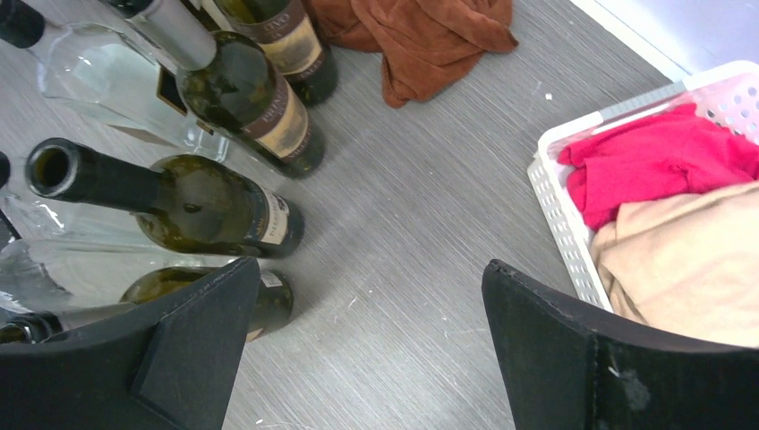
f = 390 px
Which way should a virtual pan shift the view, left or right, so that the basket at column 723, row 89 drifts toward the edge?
left
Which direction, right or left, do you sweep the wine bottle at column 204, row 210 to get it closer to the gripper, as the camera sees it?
right
